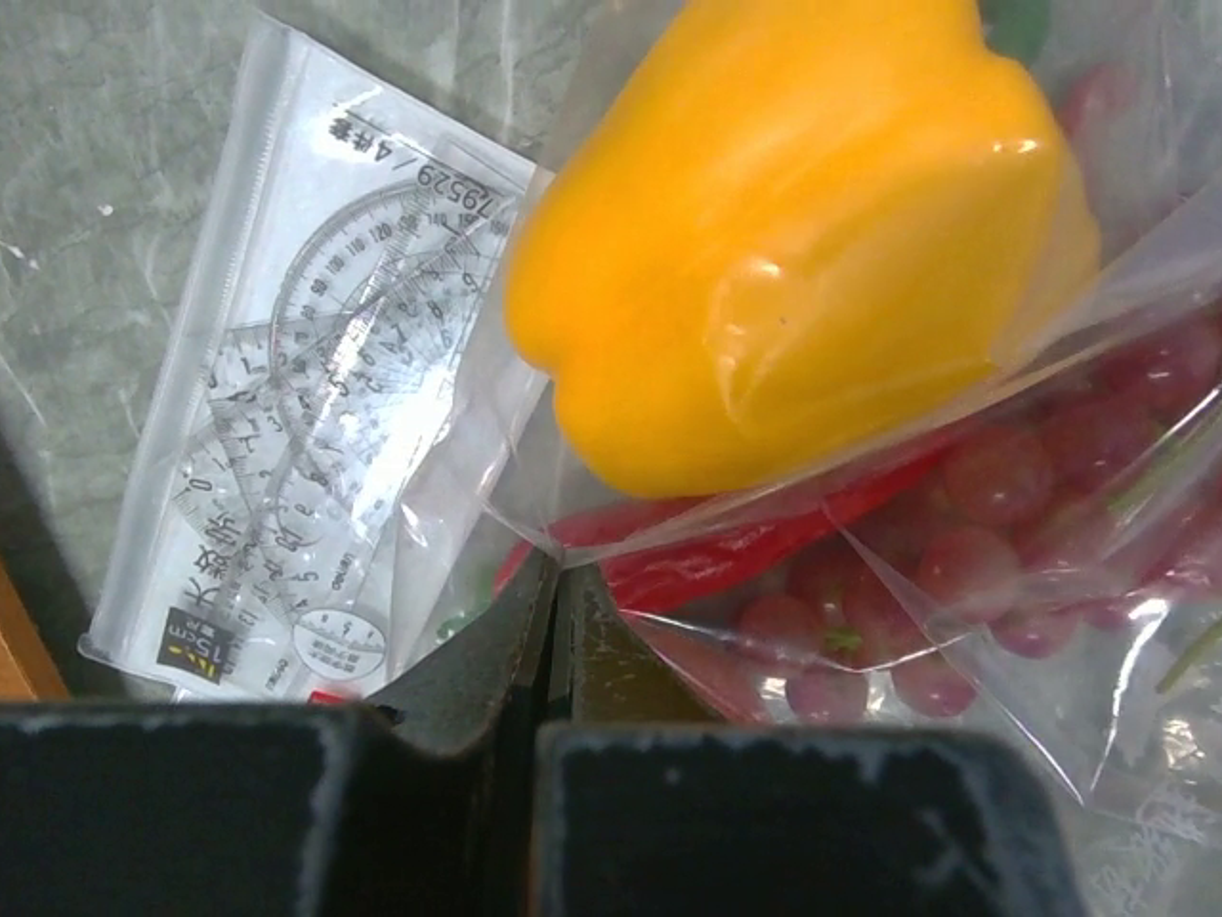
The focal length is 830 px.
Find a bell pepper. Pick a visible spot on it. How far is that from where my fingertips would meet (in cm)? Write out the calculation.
Where the fingertips would meet: pixel (565, 560), depth ≈ 14.9 cm
Bell pepper: pixel (806, 247), depth ≈ 9.8 cm
Ahead = object depth − fingertip depth = 9.8 − 14.9 = -5.1 cm
Right of the fingertips ≈ 3.1 cm
Down from the fingertips ≈ -4.3 cm
Straight-line distance = √(ahead² + right² + down²) = √((-5.1)² + 3.1² + (-4.3)²) = 7.4 cm
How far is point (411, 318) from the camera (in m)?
0.182
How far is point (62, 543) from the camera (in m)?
0.222
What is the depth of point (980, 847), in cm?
3.1
